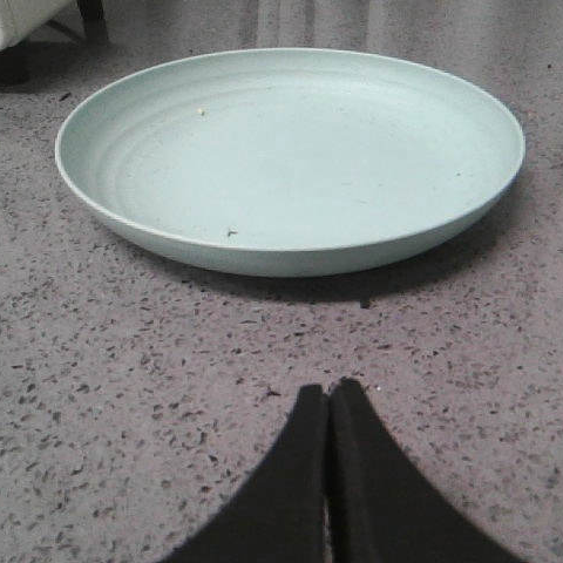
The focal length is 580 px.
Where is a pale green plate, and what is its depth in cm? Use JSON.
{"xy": [291, 151], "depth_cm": 28.8}
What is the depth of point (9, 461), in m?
0.152
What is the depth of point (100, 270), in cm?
21.6
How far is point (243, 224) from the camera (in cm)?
23.7
